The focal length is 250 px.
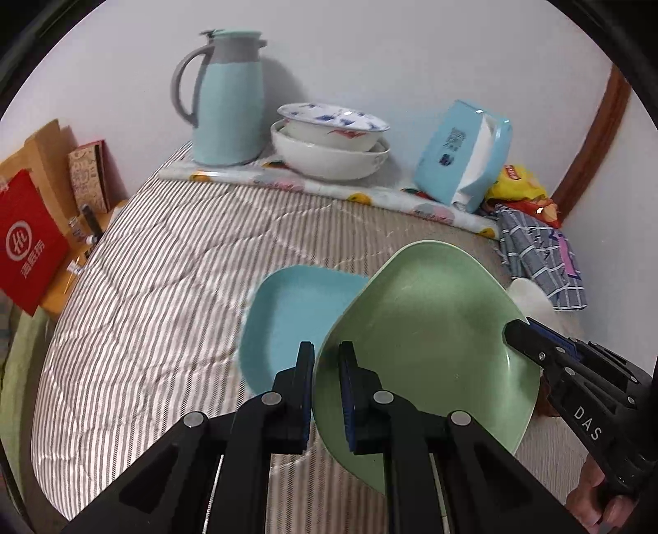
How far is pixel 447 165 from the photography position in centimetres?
36.1

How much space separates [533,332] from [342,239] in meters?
0.243

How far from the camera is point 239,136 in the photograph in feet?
1.120

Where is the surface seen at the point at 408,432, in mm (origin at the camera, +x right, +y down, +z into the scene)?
(24, 42, 61)

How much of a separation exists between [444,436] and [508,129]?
407 mm

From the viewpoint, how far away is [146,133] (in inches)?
16.05

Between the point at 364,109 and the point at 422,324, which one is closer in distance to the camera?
the point at 422,324

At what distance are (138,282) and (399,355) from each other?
10.73 inches

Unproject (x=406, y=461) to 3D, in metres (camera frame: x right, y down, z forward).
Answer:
(0.021, 0.045, 0.051)

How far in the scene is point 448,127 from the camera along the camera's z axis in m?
0.336

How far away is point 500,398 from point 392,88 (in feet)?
1.696

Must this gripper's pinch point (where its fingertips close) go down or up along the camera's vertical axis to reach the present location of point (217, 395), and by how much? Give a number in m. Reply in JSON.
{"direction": "down", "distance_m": 0.059}

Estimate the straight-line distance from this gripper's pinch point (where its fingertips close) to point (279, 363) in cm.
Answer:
9.0

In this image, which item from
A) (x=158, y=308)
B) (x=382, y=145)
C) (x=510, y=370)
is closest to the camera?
(x=510, y=370)

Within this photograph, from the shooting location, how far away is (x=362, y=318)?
135 mm

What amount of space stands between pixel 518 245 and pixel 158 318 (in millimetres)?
517

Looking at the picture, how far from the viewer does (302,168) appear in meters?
0.337

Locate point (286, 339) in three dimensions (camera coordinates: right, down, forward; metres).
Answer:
(-0.034, 0.048, 0.222)

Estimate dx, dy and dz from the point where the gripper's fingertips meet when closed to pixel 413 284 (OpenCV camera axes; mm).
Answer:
(55, -35, 21)

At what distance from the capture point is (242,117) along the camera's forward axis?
31.9 cm

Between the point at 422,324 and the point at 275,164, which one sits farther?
the point at 275,164

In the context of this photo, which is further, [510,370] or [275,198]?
[275,198]

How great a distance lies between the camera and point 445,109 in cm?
38.4

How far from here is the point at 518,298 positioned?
0.882ft

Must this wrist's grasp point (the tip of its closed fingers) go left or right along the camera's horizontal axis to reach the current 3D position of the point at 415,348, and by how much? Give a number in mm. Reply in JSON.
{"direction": "right", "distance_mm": 55}

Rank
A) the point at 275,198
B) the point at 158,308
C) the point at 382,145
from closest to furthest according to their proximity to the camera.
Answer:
1. the point at 158,308
2. the point at 275,198
3. the point at 382,145

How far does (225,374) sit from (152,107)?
1.926ft
